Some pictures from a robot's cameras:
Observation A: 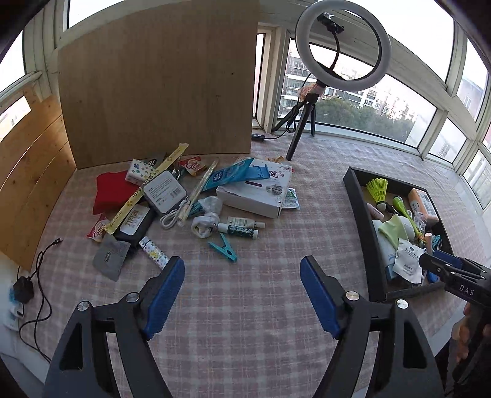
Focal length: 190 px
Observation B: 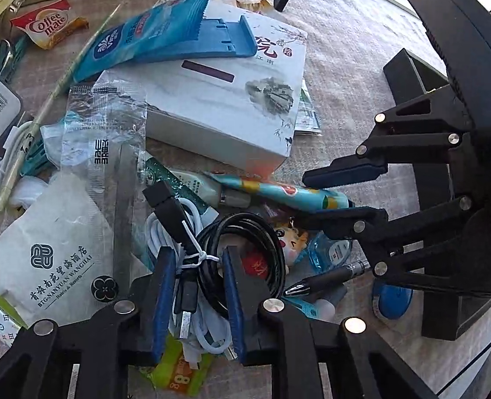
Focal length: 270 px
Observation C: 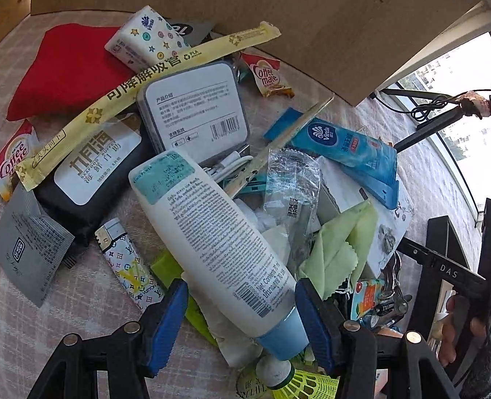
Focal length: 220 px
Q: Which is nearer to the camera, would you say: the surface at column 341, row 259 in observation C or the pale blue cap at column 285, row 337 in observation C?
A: The pale blue cap at column 285, row 337 in observation C.
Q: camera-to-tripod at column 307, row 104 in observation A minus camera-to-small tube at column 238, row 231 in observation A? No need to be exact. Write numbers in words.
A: Nine centimetres.
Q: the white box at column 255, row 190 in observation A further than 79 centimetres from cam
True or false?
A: False.
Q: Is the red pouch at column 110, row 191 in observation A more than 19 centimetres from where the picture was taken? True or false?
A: True.
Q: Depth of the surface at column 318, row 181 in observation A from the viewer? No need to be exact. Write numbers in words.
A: Forty-three centimetres.
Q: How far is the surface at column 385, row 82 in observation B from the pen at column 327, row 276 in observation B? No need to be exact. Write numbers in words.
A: Twenty-six centimetres.
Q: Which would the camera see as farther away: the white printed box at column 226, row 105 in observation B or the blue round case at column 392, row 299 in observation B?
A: The blue round case.
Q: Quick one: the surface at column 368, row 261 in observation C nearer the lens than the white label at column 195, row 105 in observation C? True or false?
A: False.
